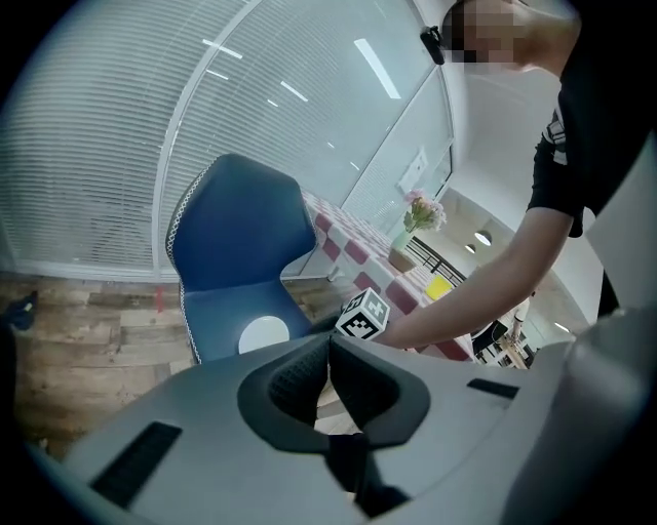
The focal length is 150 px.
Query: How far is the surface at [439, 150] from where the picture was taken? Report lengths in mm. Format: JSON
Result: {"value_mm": 1496}
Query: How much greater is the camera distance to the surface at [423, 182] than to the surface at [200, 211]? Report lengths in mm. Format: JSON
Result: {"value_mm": 1478}
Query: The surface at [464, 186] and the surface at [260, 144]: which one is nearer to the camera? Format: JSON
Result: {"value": "surface at [260, 144]"}
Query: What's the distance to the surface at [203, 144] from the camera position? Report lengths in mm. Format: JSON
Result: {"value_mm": 447}
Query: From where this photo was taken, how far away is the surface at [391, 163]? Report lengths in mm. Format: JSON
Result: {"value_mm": 1198}
